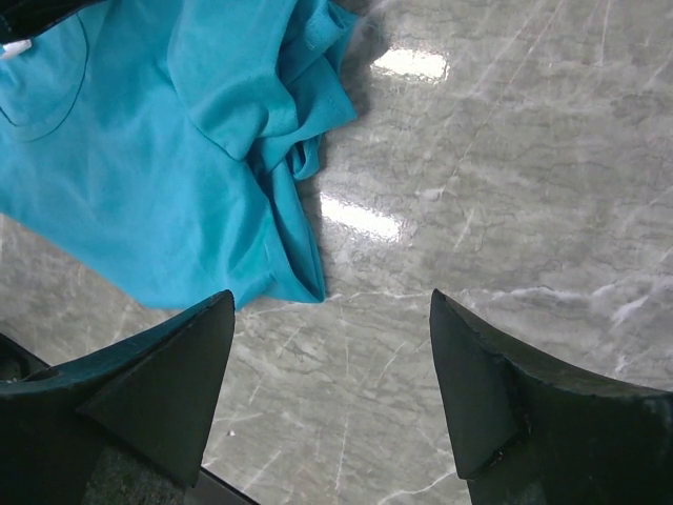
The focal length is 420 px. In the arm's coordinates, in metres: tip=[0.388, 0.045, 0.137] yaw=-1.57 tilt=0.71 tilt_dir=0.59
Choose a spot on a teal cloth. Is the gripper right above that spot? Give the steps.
Teal cloth: pixel (164, 123)
Where the gripper would land: (425, 225)
Offset right in the image ≈ -0.168 m
Offset up in the image ≈ 0.060 m
Image right, in the arm's axes = (cos(yaw), sin(yaw)) = (cos(-1.57), sin(-1.57)) = (0.001, -1.000)
Image up, in the arm's axes = (-sin(yaw), cos(yaw)) = (1.000, 0.001)
Move = offset right × image right + offset up × image up = -0.168 × (0.001, -1.000) + 0.060 × (1.000, 0.001) = (0.060, 0.168) m
Target = tip + move = (0.388, 0.045) + (0.060, 0.168) = (0.448, 0.213) m
Length of the move = √(0.060² + 0.168²) = 0.178 m
Lined up (within 0.02 m)? 0.178 ≥ 0.02, so no
